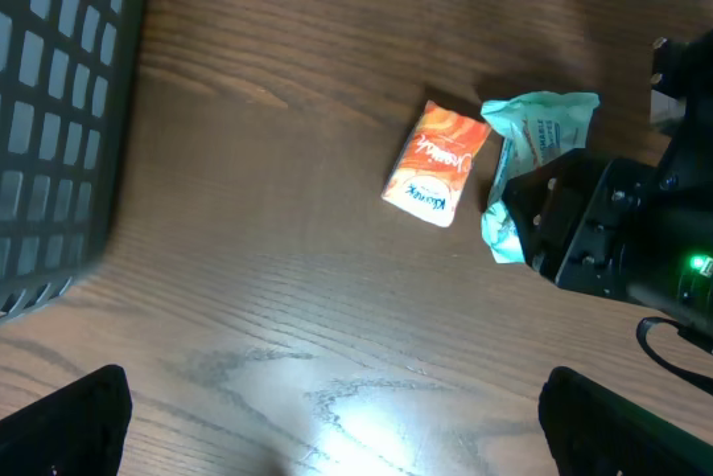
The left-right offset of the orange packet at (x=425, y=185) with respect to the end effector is 6.2 centimeters right.
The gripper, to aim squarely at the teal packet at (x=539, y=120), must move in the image up.
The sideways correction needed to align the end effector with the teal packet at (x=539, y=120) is 13.8 centimeters right.
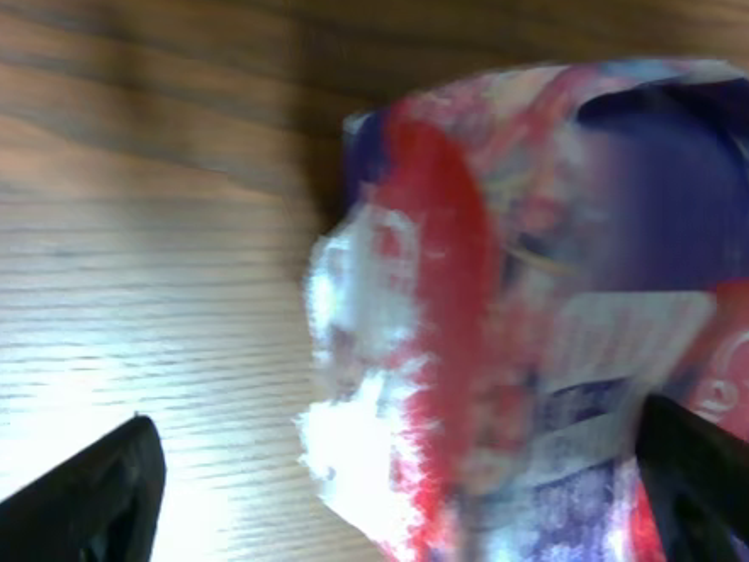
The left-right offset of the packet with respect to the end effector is 2.6 centimeters right.
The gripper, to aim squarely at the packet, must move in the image up.
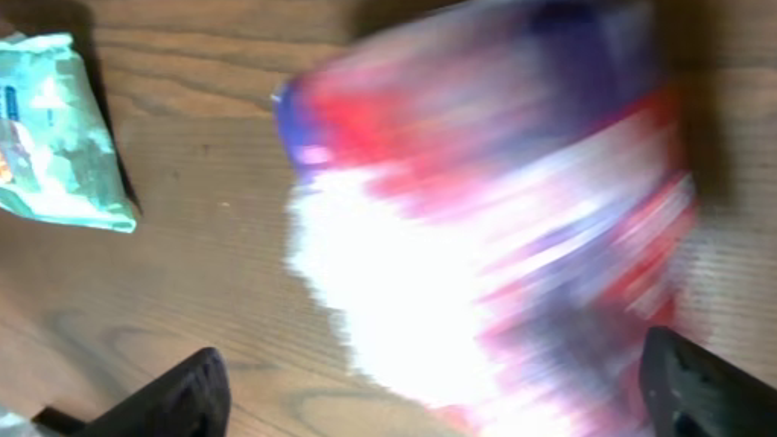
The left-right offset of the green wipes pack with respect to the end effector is 21.1 centimeters left.
